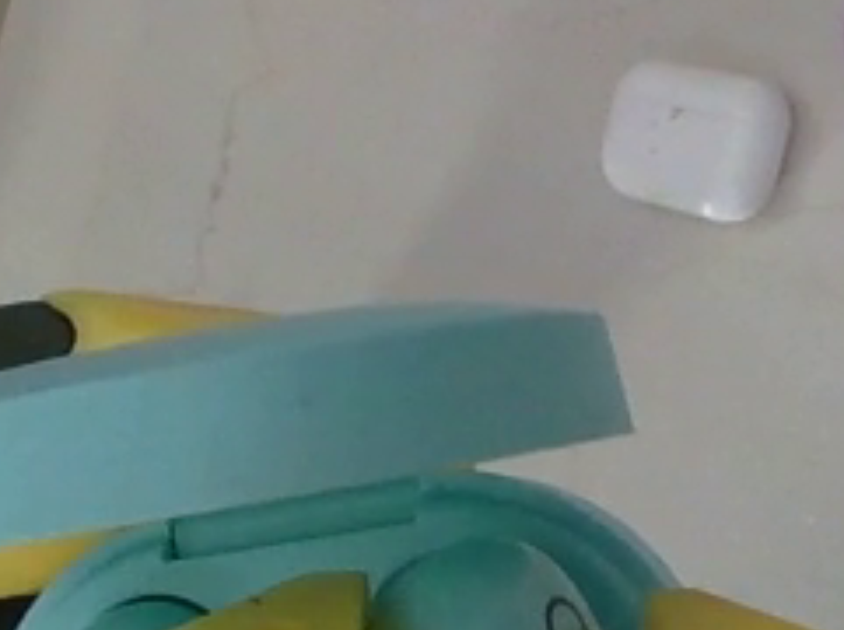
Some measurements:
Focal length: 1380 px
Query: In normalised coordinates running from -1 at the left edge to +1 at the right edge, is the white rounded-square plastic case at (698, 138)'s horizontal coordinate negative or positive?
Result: positive
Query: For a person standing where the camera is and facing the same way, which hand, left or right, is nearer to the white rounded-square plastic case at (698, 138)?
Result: right
